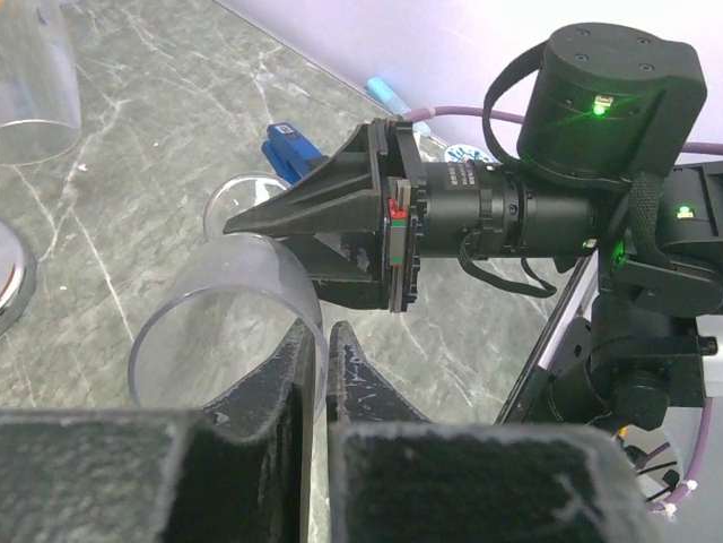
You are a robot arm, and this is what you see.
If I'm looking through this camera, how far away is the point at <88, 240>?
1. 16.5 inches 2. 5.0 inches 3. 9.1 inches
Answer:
1
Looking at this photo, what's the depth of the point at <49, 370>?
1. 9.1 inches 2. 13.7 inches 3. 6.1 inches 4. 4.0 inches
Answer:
2
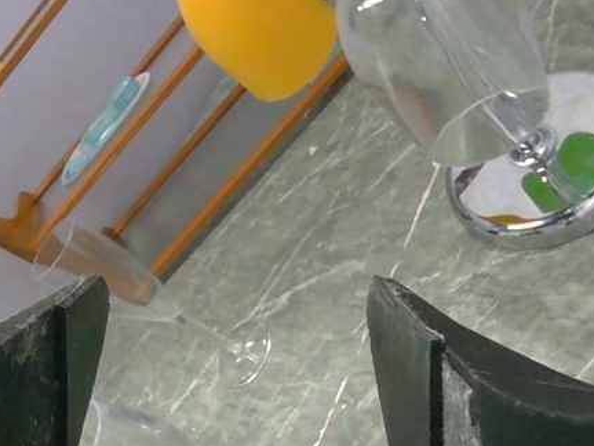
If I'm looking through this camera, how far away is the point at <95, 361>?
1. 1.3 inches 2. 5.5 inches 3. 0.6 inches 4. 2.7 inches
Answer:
2
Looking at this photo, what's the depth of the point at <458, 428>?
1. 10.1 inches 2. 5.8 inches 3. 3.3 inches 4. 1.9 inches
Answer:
3
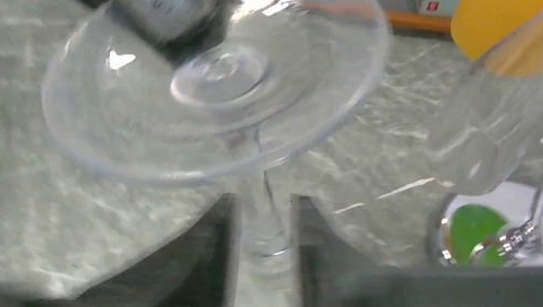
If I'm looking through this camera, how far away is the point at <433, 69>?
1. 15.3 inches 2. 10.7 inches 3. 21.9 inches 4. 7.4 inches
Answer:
3
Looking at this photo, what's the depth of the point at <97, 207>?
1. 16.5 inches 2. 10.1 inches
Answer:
1
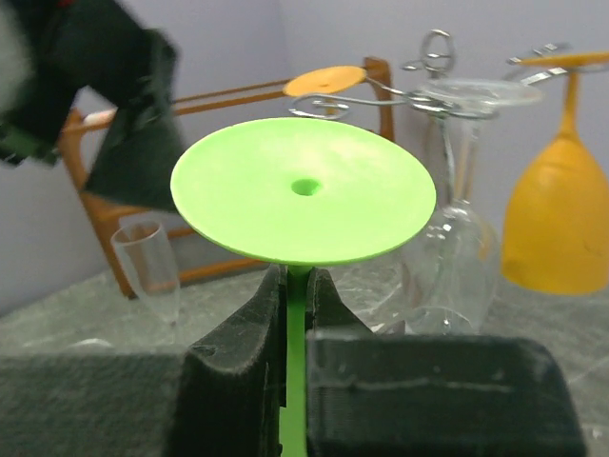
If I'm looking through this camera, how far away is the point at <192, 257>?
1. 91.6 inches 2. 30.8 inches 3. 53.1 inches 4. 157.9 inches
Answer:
2
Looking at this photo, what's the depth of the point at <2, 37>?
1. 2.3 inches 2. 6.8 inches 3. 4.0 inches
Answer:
2
